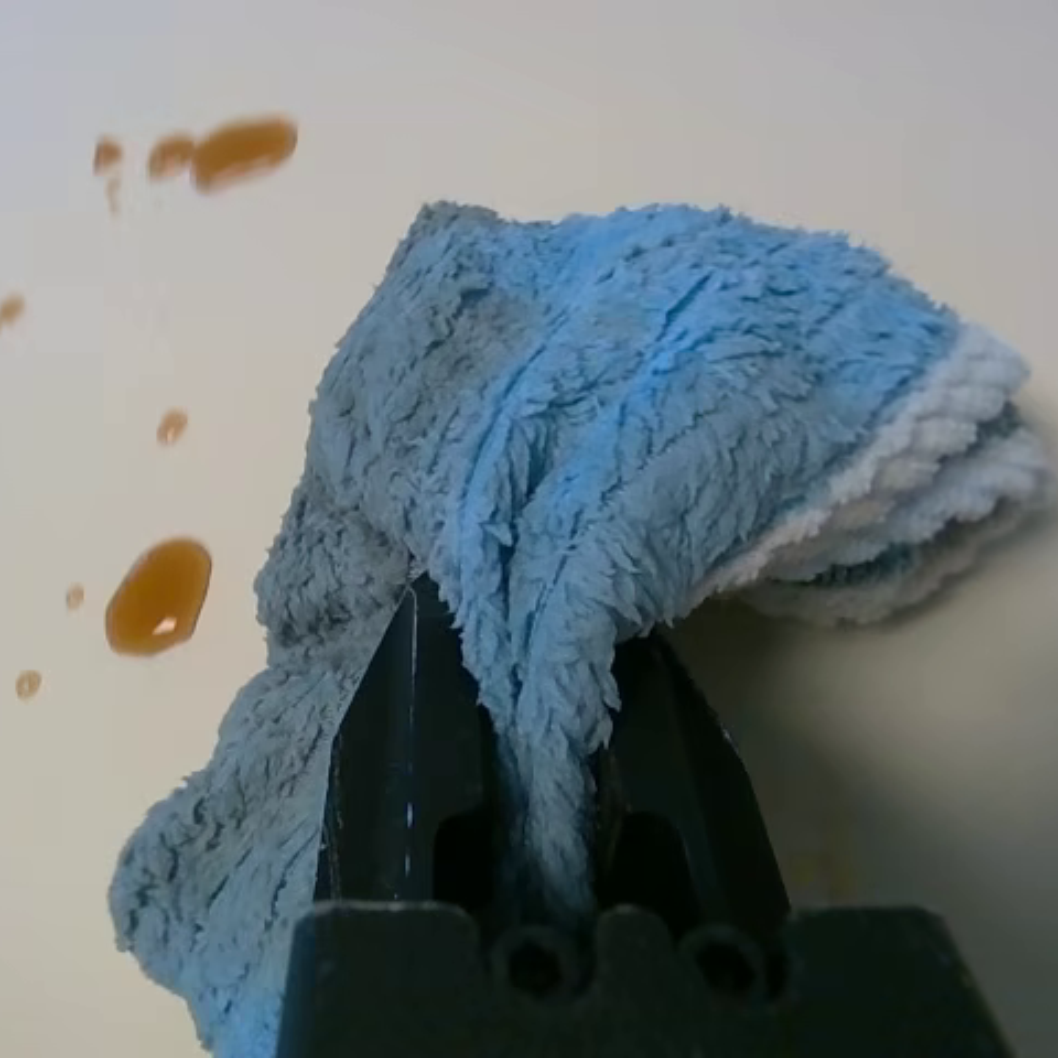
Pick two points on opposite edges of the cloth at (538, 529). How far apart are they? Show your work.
True size ≈ 12.9 cm
Edges: (112, 912), (854, 247)
Apparent size = sqrt((854 - 112)^2 + (912 - 247)^2) = 996 px
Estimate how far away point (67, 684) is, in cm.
19.0
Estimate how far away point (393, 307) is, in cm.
12.4
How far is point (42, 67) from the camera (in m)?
0.308
